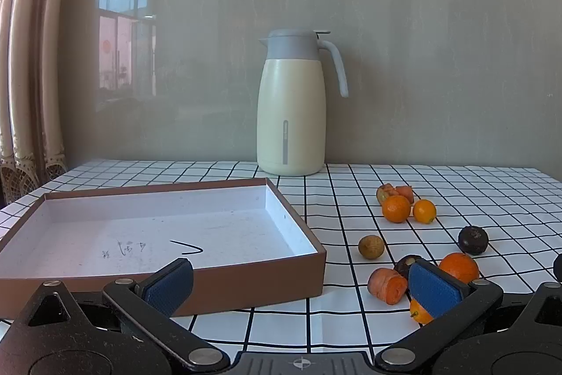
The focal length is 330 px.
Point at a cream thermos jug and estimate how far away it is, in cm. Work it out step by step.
Location: (291, 119)
Opposite edges: (299, 175), (305, 30)
Size in the image = √((305 - 299)² + (175 - 30)²) = 145 px
Actual size ≈ 27.0 cm
Depth = focal length × actual size / size in the image = 330 × 27.0 / 145 = 61.4 cm
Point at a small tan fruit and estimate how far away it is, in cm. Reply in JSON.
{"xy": [372, 247], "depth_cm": 34.5}
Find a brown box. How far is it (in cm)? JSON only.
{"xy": [86, 239], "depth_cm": 34.6}
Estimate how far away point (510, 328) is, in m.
0.063
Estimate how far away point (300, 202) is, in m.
0.508
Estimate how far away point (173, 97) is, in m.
0.691
